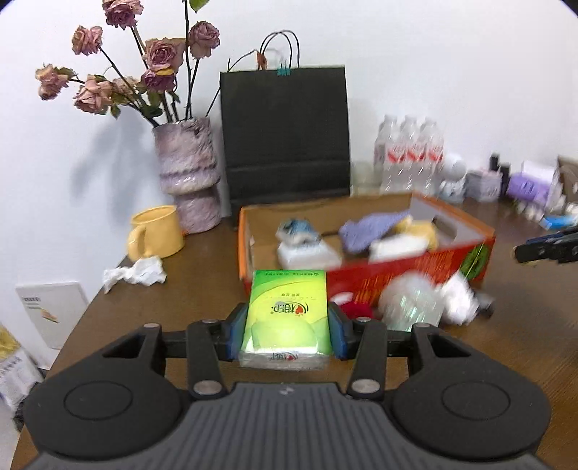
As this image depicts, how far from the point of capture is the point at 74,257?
668mm

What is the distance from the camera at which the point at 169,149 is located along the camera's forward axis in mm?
480

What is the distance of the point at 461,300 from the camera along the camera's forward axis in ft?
0.804

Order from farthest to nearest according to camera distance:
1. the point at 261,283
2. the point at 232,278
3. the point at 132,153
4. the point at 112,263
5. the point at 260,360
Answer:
1. the point at 112,263
2. the point at 132,153
3. the point at 232,278
4. the point at 261,283
5. the point at 260,360

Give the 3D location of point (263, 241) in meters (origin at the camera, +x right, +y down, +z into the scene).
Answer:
(-0.045, -0.002, 0.488)

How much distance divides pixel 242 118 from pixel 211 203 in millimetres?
198

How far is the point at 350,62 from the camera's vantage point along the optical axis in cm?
55.5

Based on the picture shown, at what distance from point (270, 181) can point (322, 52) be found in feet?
1.186

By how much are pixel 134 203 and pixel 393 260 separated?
64.9 cm

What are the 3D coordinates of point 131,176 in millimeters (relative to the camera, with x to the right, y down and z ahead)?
(-409, -171, 607)

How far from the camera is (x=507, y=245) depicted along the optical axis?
0.408 m

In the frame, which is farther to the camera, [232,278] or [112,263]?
[112,263]

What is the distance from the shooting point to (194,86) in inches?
21.23

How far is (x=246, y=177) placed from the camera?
1.748 feet

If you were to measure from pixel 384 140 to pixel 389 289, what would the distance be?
0.495m

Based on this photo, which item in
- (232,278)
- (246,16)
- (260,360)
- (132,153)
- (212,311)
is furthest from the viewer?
(132,153)

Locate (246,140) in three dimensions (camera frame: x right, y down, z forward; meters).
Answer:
(-0.083, -0.201, 0.506)

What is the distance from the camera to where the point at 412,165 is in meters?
0.630

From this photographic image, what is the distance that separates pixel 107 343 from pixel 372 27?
33.62 inches

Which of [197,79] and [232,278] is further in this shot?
[197,79]

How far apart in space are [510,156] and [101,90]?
3.921 ft

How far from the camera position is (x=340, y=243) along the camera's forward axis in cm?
47.2

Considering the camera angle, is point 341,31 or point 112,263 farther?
point 112,263
